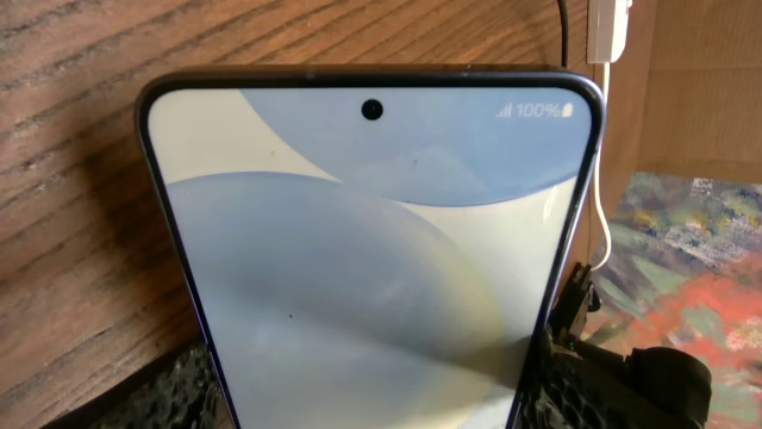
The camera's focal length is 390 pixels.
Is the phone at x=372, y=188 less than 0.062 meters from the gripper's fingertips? yes
